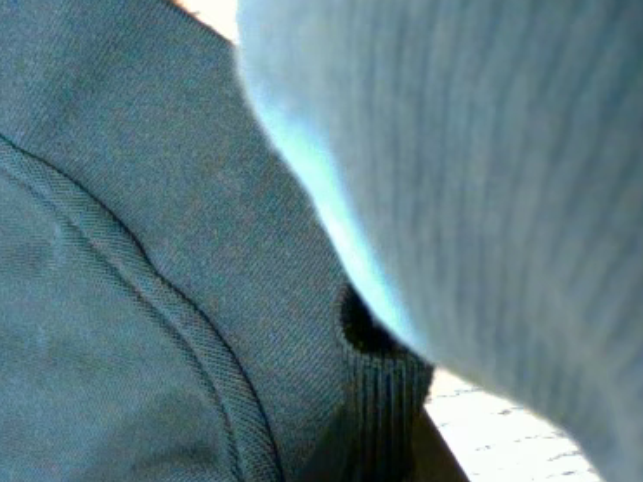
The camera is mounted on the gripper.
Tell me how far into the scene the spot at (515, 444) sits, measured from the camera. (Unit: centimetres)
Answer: 14.1
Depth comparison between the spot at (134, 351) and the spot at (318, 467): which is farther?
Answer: spot at (134, 351)
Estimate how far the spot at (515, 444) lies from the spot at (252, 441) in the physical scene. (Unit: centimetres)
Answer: 7.0
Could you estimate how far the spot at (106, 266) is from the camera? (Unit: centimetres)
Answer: 16.7
